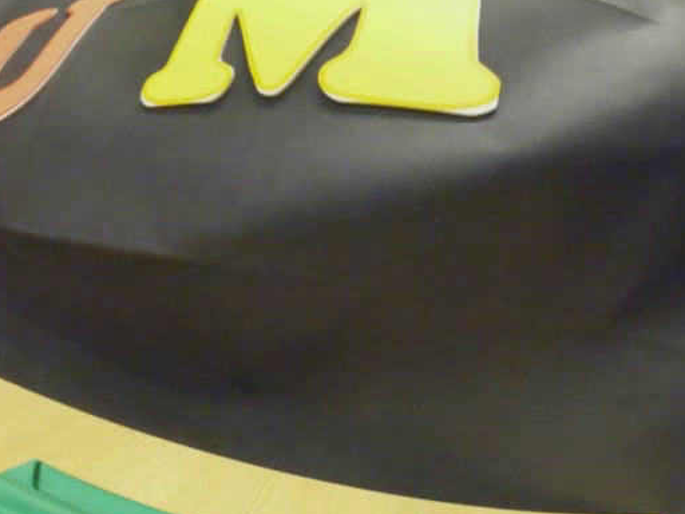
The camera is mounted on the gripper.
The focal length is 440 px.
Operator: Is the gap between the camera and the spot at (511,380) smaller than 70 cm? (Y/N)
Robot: Y.
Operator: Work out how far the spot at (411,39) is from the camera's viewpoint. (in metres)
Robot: 0.330 m.
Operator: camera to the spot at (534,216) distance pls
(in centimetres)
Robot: 30.5 cm.
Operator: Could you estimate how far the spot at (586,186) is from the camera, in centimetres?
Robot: 29.4 cm.
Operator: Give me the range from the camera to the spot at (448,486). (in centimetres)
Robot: 32.2 cm.
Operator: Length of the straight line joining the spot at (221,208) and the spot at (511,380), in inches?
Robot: 11.4 in.
